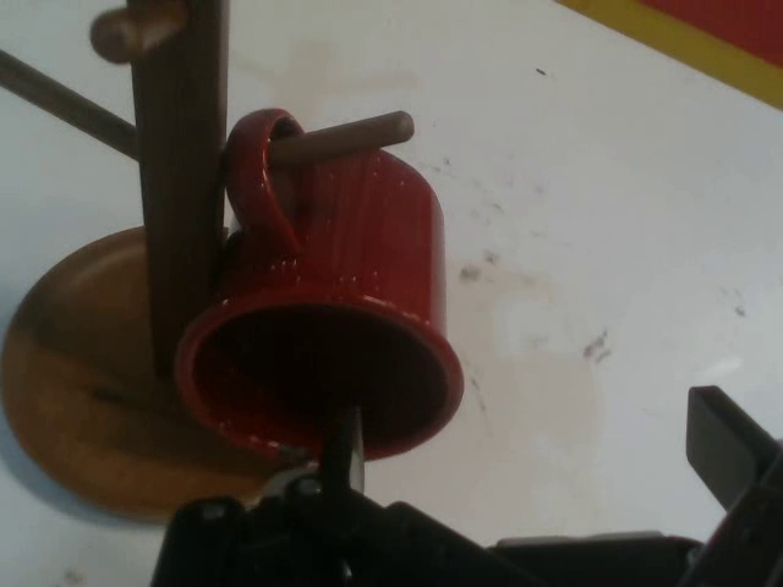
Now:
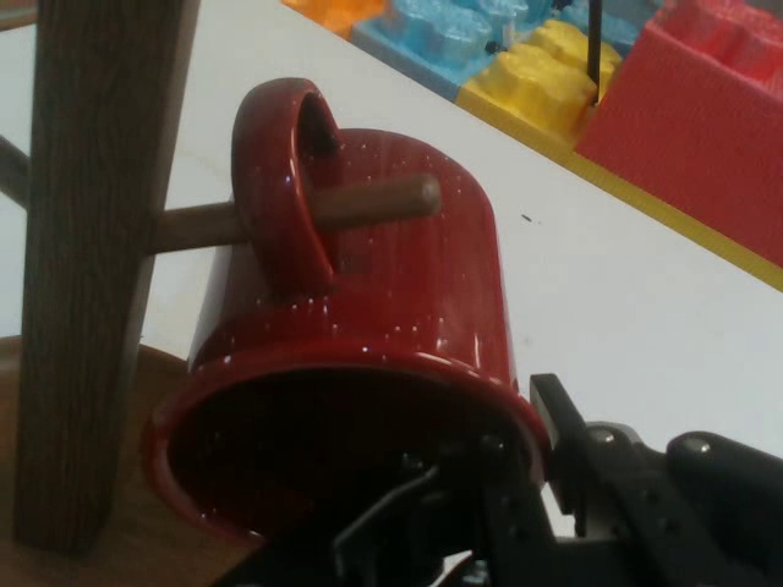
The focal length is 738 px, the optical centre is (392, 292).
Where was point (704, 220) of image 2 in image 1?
[733, 41]
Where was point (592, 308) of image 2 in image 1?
[599, 154]
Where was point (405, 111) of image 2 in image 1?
out of view
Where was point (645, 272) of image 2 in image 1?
[653, 111]
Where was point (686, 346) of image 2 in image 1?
[686, 179]
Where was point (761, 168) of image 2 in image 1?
out of view
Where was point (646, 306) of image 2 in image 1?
[651, 145]
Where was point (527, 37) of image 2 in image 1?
out of view
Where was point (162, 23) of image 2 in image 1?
[207, 47]
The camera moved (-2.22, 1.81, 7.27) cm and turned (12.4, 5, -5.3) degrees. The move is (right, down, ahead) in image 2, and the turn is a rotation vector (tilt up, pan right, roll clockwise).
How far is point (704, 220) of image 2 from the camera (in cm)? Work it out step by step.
In image 1: (733, 41)
Lens distortion: small
Without the rotation = (733, 41) rotated by (-12.4, -5, 5.3) degrees = (658, 242)
Shift in x = 658 - 704 = -46 px
Pixels from centre = 658 - 392 = 266 px
Depth = (focal length · move right - pixels from centre · move ahead) / shift = (738 · (-2.22) - 266 · 7.27) / (-46) = (-1638.36 - 1933.82) / (-46) = -3572.18 / (-46) = 77.7 cm
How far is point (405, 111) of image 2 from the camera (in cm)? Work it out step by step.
In image 1: out of view, so can't triangulate
Depth ≈ 54.0 cm
